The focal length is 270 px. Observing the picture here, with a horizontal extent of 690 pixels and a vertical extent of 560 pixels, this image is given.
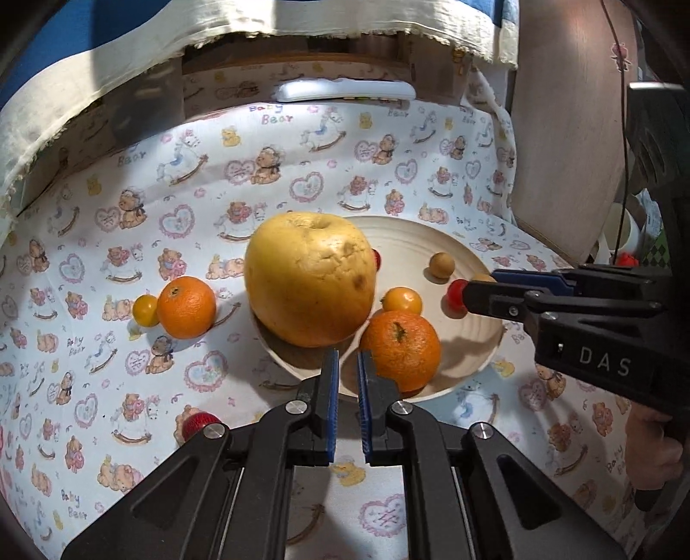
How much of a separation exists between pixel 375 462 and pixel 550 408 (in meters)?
0.164

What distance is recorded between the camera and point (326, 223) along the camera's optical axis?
0.521 ft

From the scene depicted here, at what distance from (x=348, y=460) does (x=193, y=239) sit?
0.227m

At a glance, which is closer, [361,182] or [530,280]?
[530,280]

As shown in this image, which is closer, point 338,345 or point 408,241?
point 338,345

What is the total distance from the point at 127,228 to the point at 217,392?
16.8 cm

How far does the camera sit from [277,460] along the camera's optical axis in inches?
2.17

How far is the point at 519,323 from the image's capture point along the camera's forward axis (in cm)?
19.6

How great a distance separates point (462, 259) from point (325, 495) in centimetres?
21.9

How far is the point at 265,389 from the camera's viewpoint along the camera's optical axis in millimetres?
159

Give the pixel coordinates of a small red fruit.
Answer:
(199, 424)

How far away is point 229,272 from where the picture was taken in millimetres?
243

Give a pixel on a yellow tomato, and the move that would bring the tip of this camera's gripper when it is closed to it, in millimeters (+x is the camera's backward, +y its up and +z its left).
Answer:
[145,310], offset (-49, 15, 168)

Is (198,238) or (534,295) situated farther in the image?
(198,238)

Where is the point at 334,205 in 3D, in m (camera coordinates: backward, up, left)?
(-0.281, 0.090, 0.011)

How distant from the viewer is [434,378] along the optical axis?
15.6cm

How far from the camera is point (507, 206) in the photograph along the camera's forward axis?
0.354 m

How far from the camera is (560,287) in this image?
0.113 meters

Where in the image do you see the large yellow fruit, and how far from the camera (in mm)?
(311,280), 134 mm

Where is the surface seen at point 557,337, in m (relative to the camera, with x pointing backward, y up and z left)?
(-0.065, -0.016, -0.070)
